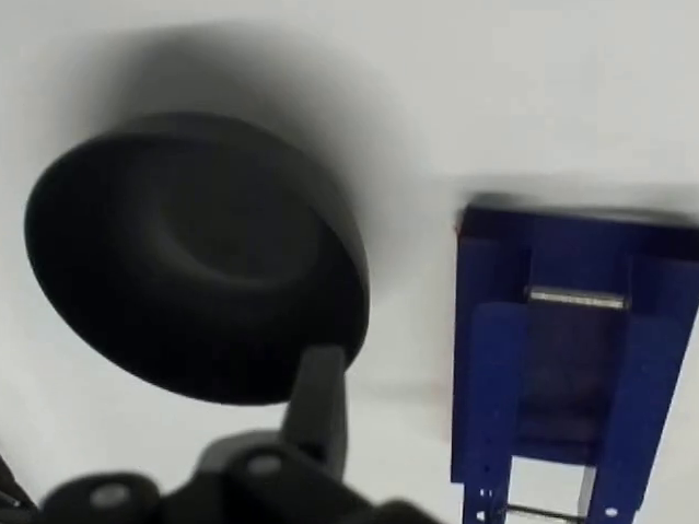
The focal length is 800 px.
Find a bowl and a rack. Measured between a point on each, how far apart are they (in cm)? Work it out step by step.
Bowl: at (221, 232), depth: about 44.8 cm
Rack: at (494, 373), depth: about 43.5 cm
Offset across the image: about 17.1 cm
Depth offset = 44.8 - 43.5 = 1.3 cm
Distance = sqrt(offset across the image^2 + depth offset^2) = sqrt(17.1^2 + 1.3^2) = 17.1 cm
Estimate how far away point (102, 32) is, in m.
0.382
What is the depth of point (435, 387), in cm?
49.8
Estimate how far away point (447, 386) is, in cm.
49.6
